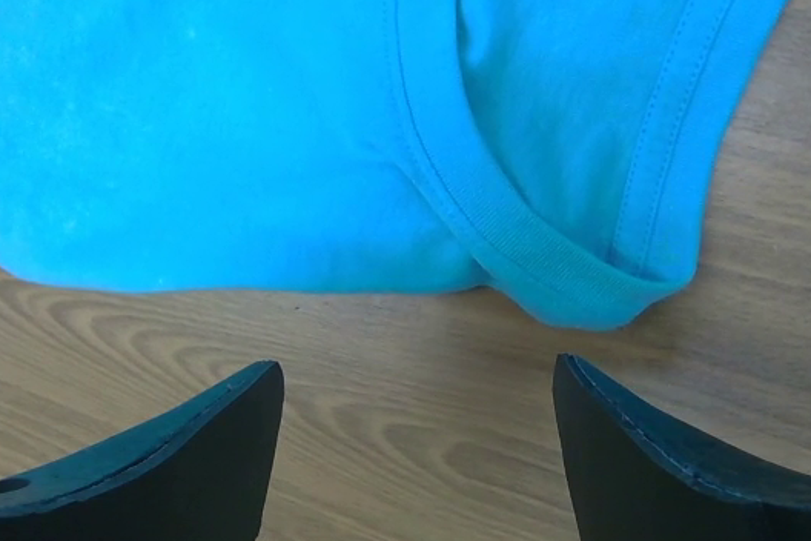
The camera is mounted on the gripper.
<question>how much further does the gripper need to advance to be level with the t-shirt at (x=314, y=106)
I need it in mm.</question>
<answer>Roughly 77 mm ahead of the tips.</answer>
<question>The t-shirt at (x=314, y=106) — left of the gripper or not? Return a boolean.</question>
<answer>true</answer>
